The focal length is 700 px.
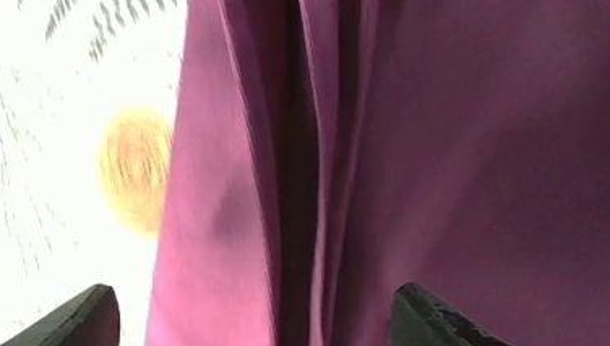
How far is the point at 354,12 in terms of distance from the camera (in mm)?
162

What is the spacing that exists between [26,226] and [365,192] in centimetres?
13.6

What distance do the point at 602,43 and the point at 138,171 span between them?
0.132 metres

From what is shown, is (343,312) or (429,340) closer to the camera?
(429,340)

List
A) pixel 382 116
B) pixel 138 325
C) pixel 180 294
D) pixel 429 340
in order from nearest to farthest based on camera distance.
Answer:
pixel 429 340, pixel 382 116, pixel 180 294, pixel 138 325

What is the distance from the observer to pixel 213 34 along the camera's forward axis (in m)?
0.177

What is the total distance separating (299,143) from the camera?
0.569 feet

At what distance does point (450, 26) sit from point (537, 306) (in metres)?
0.064

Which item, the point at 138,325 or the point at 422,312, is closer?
the point at 422,312

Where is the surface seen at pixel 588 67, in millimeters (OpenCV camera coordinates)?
(56, -21, 144)

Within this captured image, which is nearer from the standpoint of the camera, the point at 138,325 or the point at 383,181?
the point at 383,181

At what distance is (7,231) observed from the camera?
251mm

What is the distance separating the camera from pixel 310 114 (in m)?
0.170

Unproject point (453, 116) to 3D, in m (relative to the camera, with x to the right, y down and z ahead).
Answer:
(0.033, -0.012, 0.159)

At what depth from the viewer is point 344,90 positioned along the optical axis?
16.6 cm

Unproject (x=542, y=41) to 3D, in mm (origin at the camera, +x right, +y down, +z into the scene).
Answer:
(48, -27, 148)

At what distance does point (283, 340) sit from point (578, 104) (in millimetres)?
91

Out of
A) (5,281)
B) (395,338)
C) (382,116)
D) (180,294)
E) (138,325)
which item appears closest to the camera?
(395,338)

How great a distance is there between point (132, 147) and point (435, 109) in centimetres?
9.7

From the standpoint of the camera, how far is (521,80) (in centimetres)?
15.1

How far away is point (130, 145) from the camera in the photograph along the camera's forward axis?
0.213 m

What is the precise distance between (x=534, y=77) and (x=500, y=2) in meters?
0.017

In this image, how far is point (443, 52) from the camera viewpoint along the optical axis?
0.521 ft
